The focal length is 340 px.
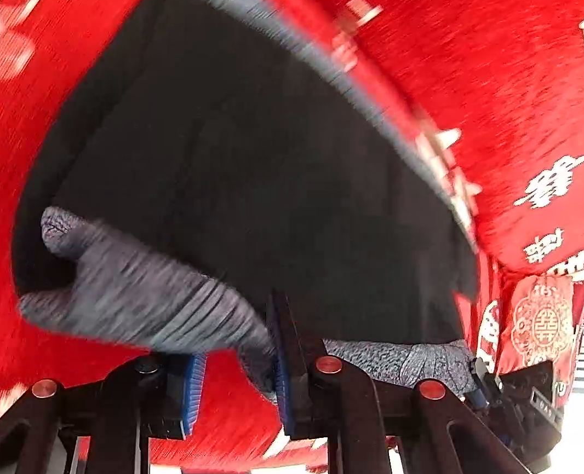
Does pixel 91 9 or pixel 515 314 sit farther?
pixel 515 314

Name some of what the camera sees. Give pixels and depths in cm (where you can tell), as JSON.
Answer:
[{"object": "pants", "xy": [268, 167], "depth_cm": 22.8}, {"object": "grey patterned hem", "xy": [138, 287]}]

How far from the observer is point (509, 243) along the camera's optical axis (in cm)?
79.6

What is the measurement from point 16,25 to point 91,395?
0.194 meters

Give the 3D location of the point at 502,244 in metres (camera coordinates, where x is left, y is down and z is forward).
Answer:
(-0.580, 0.031, 0.796)

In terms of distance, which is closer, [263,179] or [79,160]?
[79,160]

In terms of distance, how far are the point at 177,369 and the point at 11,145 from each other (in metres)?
0.145

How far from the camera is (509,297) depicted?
1.020 meters

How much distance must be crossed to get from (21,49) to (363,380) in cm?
21.6

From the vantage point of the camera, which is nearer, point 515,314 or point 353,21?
point 353,21

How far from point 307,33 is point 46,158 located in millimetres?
274

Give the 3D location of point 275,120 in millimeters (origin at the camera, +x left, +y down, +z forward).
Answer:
(11, -87, 243)

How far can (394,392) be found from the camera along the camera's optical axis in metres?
0.076

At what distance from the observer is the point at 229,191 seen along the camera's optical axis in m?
0.205

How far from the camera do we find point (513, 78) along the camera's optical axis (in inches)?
14.45

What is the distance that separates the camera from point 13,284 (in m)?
0.124

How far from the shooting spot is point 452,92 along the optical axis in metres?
0.404

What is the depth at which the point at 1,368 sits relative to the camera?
11.6 cm
